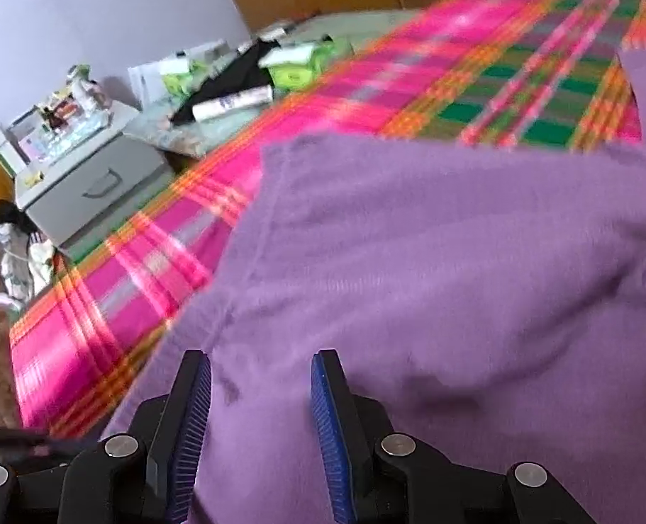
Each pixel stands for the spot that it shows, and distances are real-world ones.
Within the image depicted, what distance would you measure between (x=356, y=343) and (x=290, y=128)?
0.849 ft

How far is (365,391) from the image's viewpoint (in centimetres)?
16.7

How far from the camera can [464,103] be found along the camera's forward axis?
12.78 inches

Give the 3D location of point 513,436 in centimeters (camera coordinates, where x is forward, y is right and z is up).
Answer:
(14.3, 7.2, -6.4)

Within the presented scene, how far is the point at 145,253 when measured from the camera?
323 millimetres

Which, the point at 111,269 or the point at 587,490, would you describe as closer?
the point at 587,490

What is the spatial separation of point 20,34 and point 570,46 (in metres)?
1.537

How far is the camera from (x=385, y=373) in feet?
0.555

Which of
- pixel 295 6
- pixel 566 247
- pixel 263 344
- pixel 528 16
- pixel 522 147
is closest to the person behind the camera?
pixel 566 247

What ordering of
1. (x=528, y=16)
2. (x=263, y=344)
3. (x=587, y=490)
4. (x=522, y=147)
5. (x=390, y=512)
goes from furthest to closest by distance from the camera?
(x=528, y=16), (x=522, y=147), (x=263, y=344), (x=587, y=490), (x=390, y=512)

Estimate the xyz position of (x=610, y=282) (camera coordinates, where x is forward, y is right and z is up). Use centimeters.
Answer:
(14.8, 11.6, -0.9)

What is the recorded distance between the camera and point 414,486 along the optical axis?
0.071 metres

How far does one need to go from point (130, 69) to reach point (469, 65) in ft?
4.203

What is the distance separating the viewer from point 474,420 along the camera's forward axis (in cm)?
15.0

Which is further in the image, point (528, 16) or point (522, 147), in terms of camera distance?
point (528, 16)

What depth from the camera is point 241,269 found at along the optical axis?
25.8 cm

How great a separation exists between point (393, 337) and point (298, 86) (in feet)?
2.165

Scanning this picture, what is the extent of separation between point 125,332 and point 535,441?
0.813 feet

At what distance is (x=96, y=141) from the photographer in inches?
38.81

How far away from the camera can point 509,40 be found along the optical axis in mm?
382

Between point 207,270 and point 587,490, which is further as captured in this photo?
point 207,270

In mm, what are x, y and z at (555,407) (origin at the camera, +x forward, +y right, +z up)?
(146, 91, -56)

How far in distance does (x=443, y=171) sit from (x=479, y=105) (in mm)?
117
